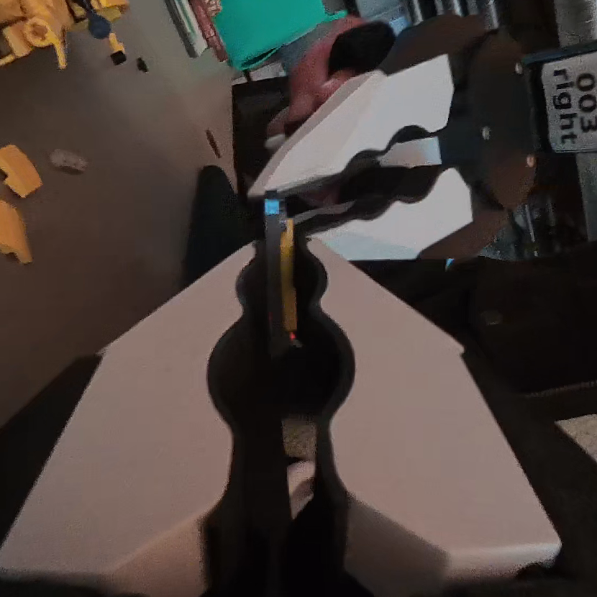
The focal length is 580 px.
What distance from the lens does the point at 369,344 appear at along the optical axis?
98mm

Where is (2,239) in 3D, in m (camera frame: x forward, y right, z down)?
(0.169, -0.087, -0.018)

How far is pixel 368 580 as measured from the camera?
7.3 centimetres

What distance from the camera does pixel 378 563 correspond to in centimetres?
7.0

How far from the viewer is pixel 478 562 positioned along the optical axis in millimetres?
65

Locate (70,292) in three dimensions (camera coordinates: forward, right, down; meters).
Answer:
(0.205, -0.081, -0.002)

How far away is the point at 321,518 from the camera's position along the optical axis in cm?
31.3

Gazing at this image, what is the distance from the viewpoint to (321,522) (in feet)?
1.009

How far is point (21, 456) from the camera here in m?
0.076

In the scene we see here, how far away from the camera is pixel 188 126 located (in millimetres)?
551

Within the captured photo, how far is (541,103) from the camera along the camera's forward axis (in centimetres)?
25.9

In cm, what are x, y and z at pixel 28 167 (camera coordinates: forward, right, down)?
(20.0, -9.4, -4.6)
